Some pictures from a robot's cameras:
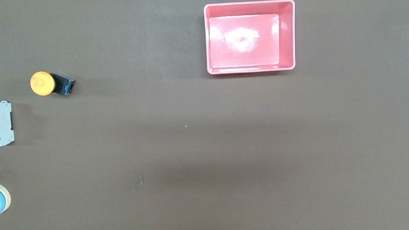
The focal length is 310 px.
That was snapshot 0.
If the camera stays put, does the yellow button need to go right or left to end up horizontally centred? right
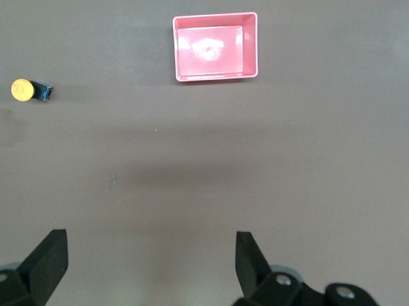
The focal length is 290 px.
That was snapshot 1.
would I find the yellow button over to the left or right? left
